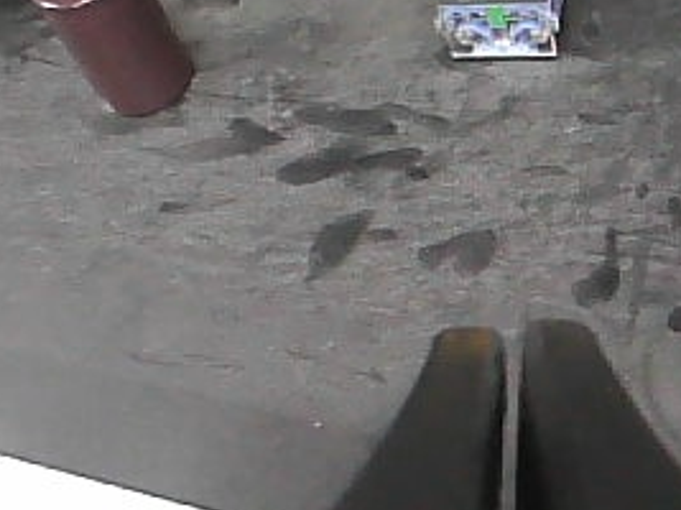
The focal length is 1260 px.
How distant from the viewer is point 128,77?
38.5 cm

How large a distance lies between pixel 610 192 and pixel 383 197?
6.4cm

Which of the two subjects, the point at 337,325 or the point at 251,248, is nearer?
the point at 337,325

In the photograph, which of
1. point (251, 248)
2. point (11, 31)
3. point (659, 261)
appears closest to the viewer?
point (659, 261)

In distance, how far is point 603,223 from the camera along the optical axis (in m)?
0.333

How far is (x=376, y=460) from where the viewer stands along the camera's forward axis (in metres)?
0.094

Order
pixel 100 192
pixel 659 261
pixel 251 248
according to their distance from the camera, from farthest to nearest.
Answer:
pixel 100 192, pixel 251 248, pixel 659 261

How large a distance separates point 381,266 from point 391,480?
0.254 metres

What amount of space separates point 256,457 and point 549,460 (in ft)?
0.777

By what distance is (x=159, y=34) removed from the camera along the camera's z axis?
0.383 m

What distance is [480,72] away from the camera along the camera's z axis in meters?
0.373

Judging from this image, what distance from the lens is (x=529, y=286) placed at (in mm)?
329

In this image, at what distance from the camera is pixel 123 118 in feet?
1.318

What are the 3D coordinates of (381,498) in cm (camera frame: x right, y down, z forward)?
(0.3, 1.6, 8.9)

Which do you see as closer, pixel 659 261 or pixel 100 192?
pixel 659 261

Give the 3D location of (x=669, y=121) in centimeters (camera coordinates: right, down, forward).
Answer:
(9.2, -3.7, 34.6)

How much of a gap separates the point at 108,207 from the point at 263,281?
0.059 meters

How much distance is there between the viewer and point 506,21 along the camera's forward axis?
36.1 cm

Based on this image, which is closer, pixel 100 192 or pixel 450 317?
pixel 450 317

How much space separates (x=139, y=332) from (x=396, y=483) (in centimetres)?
27.1

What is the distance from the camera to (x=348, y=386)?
0.328m

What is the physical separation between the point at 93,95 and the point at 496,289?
0.154m

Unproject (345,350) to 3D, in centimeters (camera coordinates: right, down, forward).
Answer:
(0.2, 2.4, 33.4)
